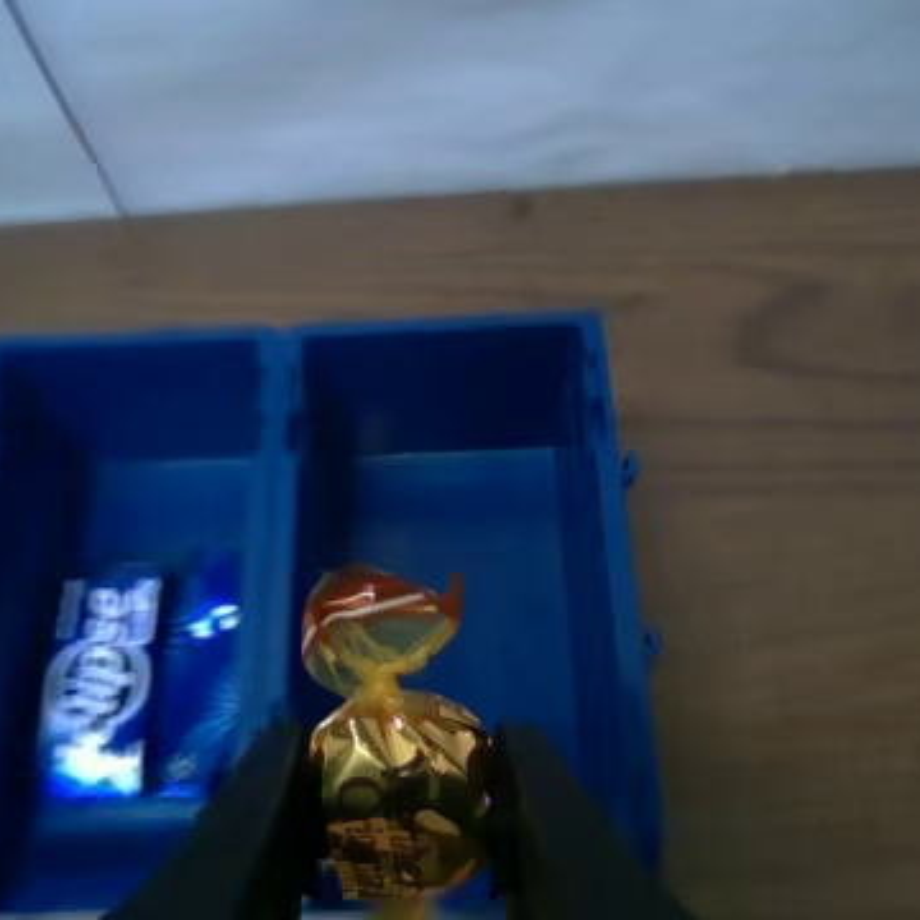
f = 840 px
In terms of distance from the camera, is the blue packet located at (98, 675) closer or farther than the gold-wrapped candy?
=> farther
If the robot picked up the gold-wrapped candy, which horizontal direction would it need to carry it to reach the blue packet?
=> left
